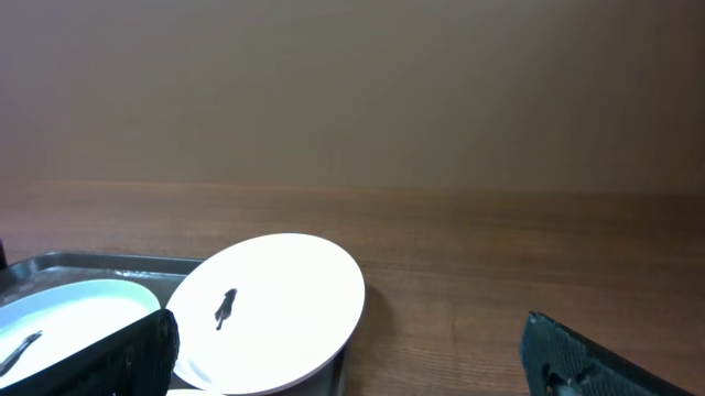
<question>Along the viewing direction, how far away is the bluish plate located at (x=66, y=314)?</question>
<answer>13.8 inches.</answer>
<question>Does pixel (x=458, y=193) or pixel (x=543, y=375) sit farther from the camera?</question>
<answer>Pixel (x=458, y=193).</answer>
<question>Please give distance of pixel (x=220, y=264) from the bluish plate located at (x=66, y=314).</question>
<answer>6.0 inches.</answer>
<question>Can you tell me which is farther away, pixel (x=128, y=150) or pixel (x=220, y=264)?</question>
<answer>Pixel (x=128, y=150).</answer>
<question>Compute the depth of pixel (x=628, y=80) in camera coordinates.</question>
<answer>19.8 inches.</answer>
<question>Estimate the distance between the camera and pixel (x=695, y=196).</question>
<answer>22.1 inches.</answer>
